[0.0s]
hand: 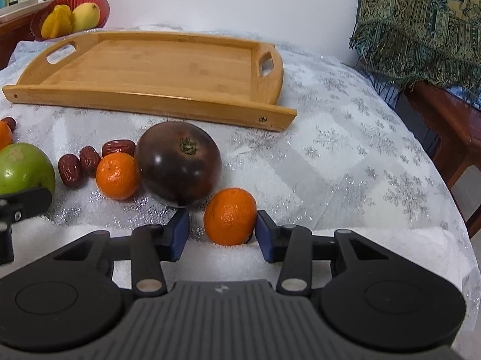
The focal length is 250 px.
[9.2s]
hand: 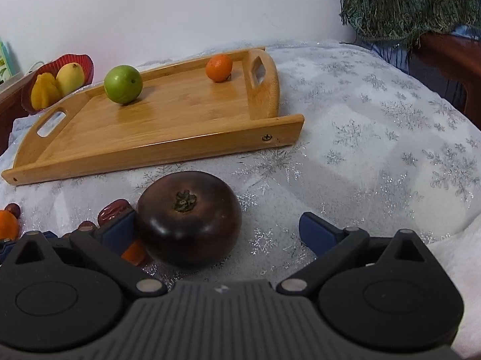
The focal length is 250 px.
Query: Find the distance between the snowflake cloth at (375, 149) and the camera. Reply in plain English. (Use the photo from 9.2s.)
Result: 189 millimetres, roughly.
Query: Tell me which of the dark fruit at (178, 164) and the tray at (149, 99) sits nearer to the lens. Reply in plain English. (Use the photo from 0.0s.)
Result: Looks like the dark fruit.
